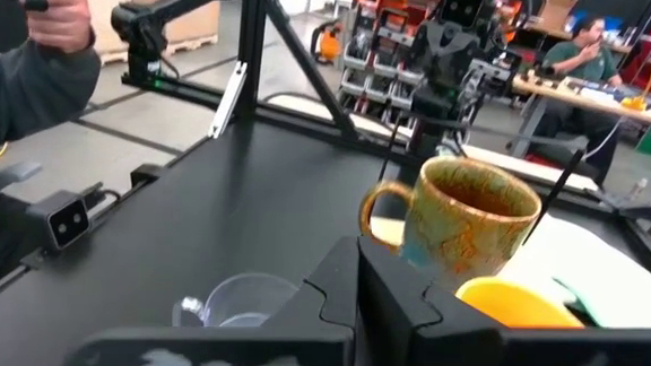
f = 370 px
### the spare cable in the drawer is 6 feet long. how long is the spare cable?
the spare cable is 6 feet long.

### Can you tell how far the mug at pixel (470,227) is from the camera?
28.2 cm

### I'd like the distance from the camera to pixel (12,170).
84.3 cm

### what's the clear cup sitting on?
the black tabletop

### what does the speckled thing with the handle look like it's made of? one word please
ceramic

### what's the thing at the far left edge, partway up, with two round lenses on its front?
it looks like a small dark camera or sensor.

